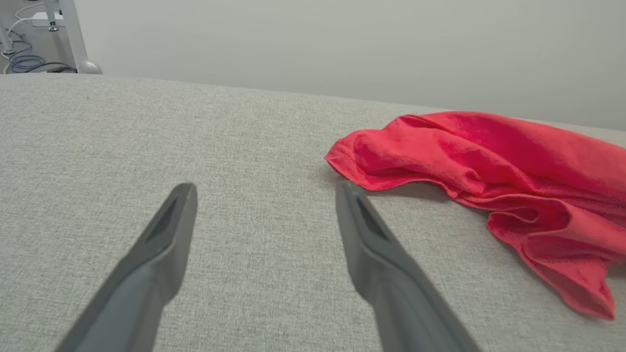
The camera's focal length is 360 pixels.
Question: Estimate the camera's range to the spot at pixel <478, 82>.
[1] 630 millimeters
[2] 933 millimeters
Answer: 1

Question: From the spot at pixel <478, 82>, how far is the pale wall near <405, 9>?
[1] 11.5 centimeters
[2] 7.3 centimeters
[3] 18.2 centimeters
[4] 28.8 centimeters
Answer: 3

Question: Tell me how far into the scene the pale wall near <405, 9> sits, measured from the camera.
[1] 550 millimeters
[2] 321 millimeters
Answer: 1

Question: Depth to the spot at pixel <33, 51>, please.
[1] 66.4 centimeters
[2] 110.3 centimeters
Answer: 2

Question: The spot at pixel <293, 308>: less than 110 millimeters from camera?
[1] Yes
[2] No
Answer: 2

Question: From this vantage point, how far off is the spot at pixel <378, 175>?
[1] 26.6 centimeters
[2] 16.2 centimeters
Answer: 1

